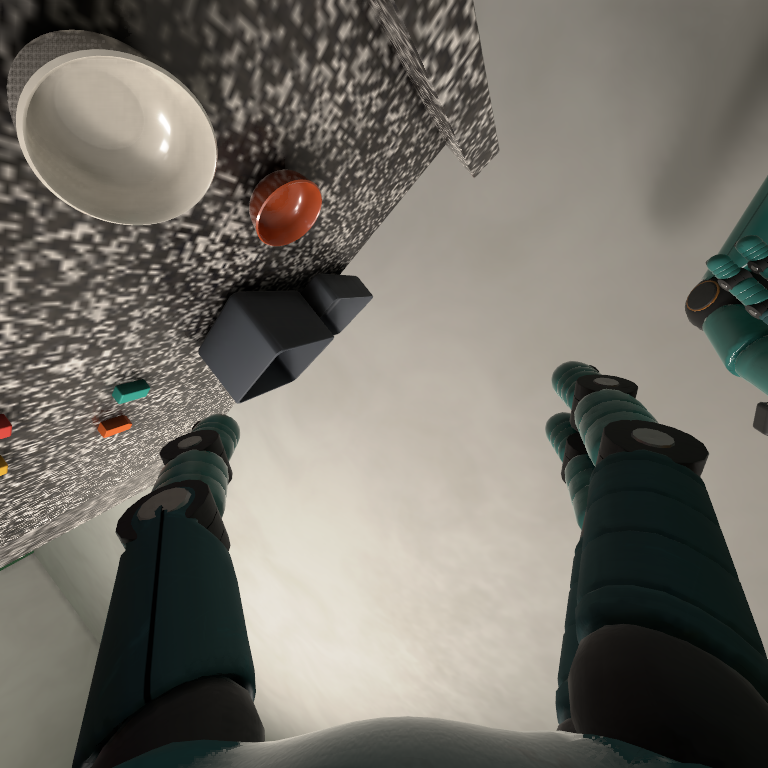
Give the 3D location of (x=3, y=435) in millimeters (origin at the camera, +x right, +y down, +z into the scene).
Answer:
(-361, 49, 283)

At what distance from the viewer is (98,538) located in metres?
2.416

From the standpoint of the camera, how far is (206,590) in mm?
55

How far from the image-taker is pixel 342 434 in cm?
104.2

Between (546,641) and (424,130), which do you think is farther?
(546,641)

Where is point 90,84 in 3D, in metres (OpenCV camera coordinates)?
(-0.140, -0.143, 0.142)

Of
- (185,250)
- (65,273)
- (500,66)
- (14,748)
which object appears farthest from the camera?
(14,748)

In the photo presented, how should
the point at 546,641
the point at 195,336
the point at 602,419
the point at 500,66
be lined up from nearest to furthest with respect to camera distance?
the point at 602,419
the point at 195,336
the point at 500,66
the point at 546,641

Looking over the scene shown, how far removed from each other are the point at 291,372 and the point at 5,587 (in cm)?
535.3

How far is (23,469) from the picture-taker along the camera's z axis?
37.7 cm

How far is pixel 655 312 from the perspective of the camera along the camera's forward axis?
0.607 metres

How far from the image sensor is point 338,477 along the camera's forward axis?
111.0cm

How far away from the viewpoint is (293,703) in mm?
1818

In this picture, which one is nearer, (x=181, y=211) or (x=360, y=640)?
(x=181, y=211)

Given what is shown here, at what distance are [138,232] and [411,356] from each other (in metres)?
0.682

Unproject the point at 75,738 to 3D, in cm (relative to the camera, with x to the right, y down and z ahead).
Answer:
(-315.5, 362.6, 304.3)

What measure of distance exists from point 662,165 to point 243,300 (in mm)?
764

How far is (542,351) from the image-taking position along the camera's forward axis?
712 mm

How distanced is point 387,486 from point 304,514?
45.9cm

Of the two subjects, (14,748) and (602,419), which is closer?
(602,419)

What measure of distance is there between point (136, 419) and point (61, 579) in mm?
4809

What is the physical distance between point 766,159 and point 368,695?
88.08 inches

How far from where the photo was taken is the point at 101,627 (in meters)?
3.213
